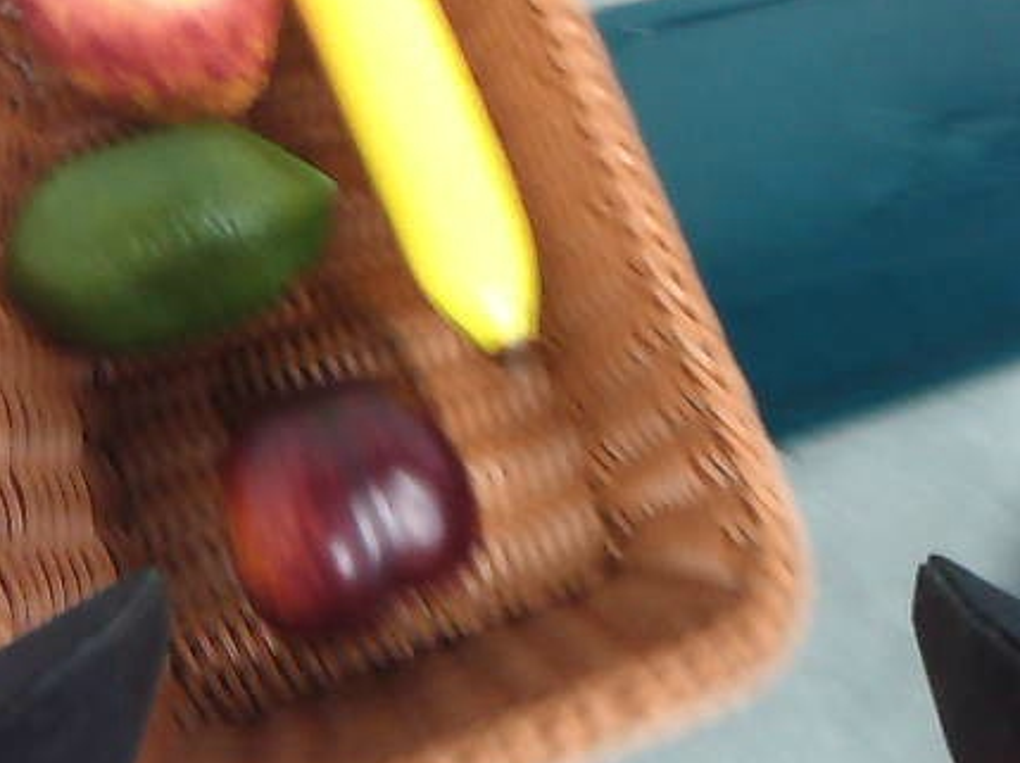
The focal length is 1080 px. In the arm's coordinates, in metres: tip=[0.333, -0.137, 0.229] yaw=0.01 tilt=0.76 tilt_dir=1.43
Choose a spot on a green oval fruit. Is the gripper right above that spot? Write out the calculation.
Green oval fruit: at (167, 234)
Going straight down, the gripper lands at: (461, 694)
Gap right in the picture ~ -0.079 m
Gap up in the picture ~ 0.109 m
Picture right, in the arm's axes = (cos(yaw), sin(yaw)) = (cos(0.01), sin(0.01)) = (1.000, 0.010)
Picture up, in the arm's axes = (-sin(yaw), cos(yaw)) = (-0.010, 1.000)
Move = gap right * picture right + gap up * picture up = -0.079 * (1.000, 0.010) + 0.109 * (-0.010, 1.000) = (-0.080, 0.108) m
New position = tip + move = (0.333, -0.137) + (-0.080, 0.108) = (0.253, -0.029) m
Distance to move = sqrt((-0.080)**2 + 0.108**2) = 0.134 m
Lined up (within 0.02 m)? 0.134 >= 0.02, so no
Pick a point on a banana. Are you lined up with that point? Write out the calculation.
Banana: at (379, 27)
Going straight down, the gripper lands at: (461, 694)
Gap right in the picture ~ -0.030 m
Gap up in the picture ~ 0.180 m
Picture right, in the arm's axes = (cos(yaw), sin(yaw)) = (cos(0.01), sin(0.01)) = (1.000, 0.010)
Picture up, in the arm's axes = (-sin(yaw), cos(yaw)) = (-0.010, 1.000)
Move = gap right * picture right + gap up * picture up = -0.030 * (1.000, 0.010) + 0.180 * (-0.010, 1.000) = (-0.032, 0.180) m
New position = tip + move = (0.333, -0.137) + (-0.032, 0.180) = (0.301, 0.043) m
Distance to move = sqrt((-0.032)**2 + 0.180**2) = 0.183 m
Lined up (within 0.02 m)? 0.183 >= 0.02, so no
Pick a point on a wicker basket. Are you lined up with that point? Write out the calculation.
Wicker basket: at (719, 452)
Going straight down, the gripper lands at: (461, 694)
Gap right in the picture ~ 0.065 m
Gap up in the picture ~ 0.059 m
Picture right, in the arm's axes = (cos(yaw), sin(yaw)) = (cos(0.01), sin(0.01)) = (1.000, 0.010)
Picture up, in the arm's axes = (-sin(yaw), cos(yaw)) = (-0.010, 1.000)
Move = gap right * picture right + gap up * picture up = 0.065 * (1.000, 0.010) + 0.059 * (-0.010, 1.000) = (0.064, 0.060) m
New position = tip + move = (0.333, -0.137) + (0.064, 0.060) = (0.397, -0.077) m
Distance to move = sqrt(0.064**2 + 0.060**2) = 0.088 m
Lined up (within 0.02 m)? 0.088 >= 0.02, so no
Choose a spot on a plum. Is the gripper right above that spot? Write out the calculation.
Plum: at (343, 502)
Going straight down, the gripper lands at: (461, 694)
Gap right in the picture ~ -0.031 m
Gap up in the picture ~ 0.040 m
Picture right, in the arm's axes = (cos(yaw), sin(yaw)) = (cos(0.01), sin(0.01)) = (1.000, 0.010)
Picture up, in the arm's axes = (-sin(yaw), cos(yaw)) = (-0.010, 1.000)
Move = gap right * picture right + gap up * picture up = -0.031 * (1.000, 0.010) + 0.040 * (-0.010, 1.000) = (-0.031, 0.040) m
New position = tip + move = (0.333, -0.137) + (-0.031, 0.040) = (0.302, -0.097) m
Distance to move = sqrt((-0.031)**2 + 0.040**2) = 0.051 m
Lined up (within 0.02 m)? 0.051 >= 0.02, so no
